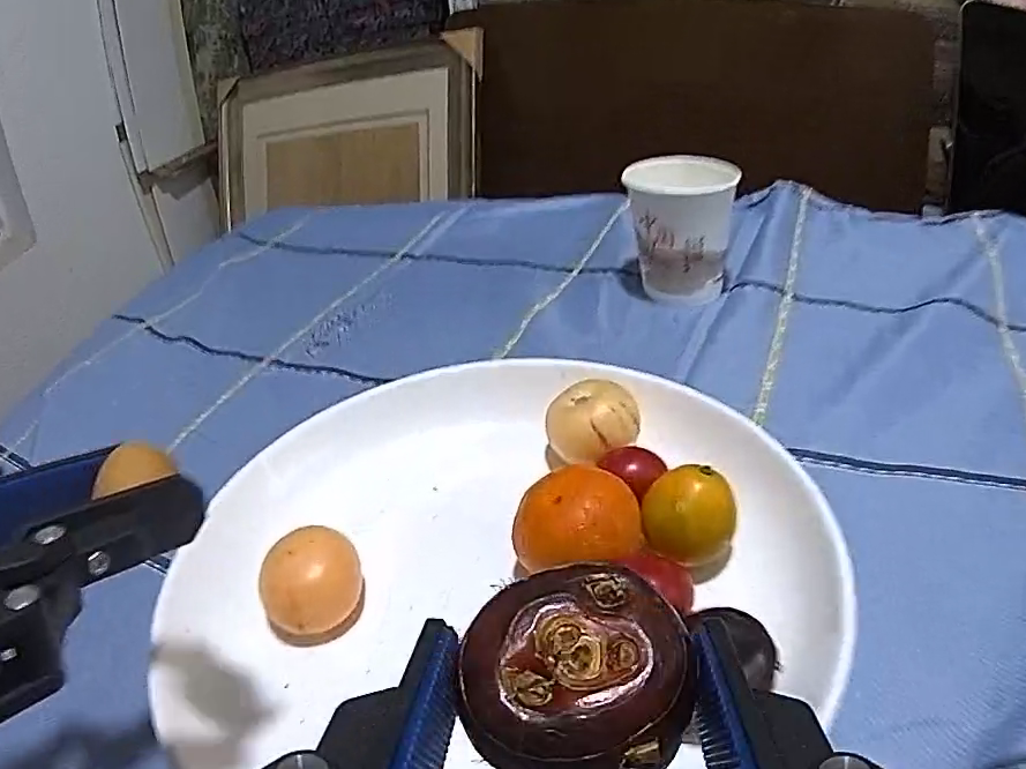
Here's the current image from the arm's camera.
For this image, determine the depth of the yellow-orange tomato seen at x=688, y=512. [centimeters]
That's 25.3 cm.
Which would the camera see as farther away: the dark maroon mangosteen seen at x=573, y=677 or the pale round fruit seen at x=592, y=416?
The pale round fruit is the more distant one.
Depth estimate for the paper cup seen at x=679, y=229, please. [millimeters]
Roughly 411 mm from the viewpoint.
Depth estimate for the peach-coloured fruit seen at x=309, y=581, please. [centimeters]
It's about 24.6 cm away.
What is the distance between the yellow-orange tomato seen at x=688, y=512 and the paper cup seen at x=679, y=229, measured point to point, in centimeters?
They're about 22.4 cm apart.
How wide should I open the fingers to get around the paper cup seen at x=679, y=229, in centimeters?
About 6.2 cm across.
